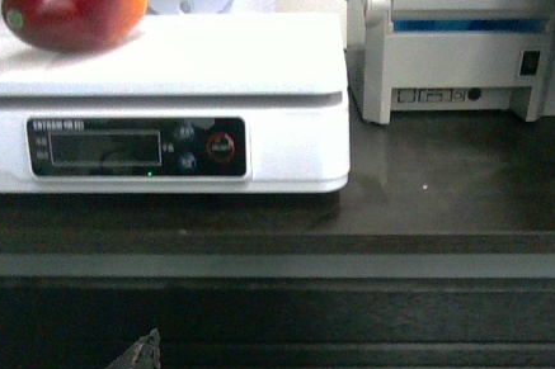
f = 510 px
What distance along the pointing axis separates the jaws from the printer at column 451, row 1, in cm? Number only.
39.9

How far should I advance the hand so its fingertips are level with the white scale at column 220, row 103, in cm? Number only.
22.2

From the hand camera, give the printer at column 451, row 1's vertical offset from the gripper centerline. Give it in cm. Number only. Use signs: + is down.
-2.4

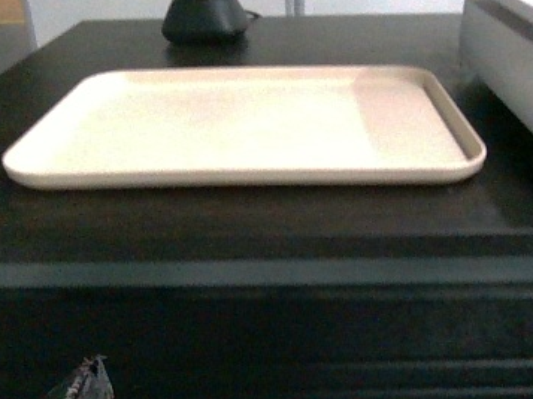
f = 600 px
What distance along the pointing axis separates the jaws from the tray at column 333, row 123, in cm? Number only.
36.5

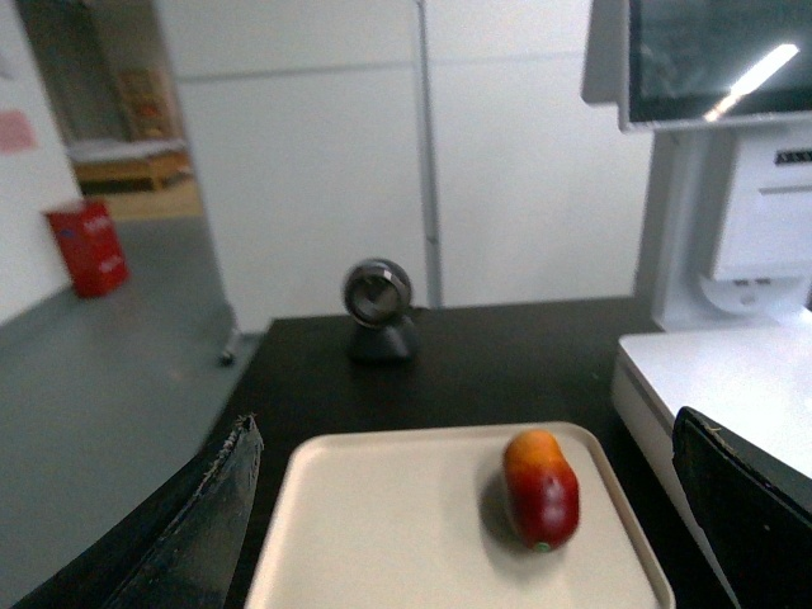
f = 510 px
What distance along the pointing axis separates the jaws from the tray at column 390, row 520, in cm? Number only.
22.0

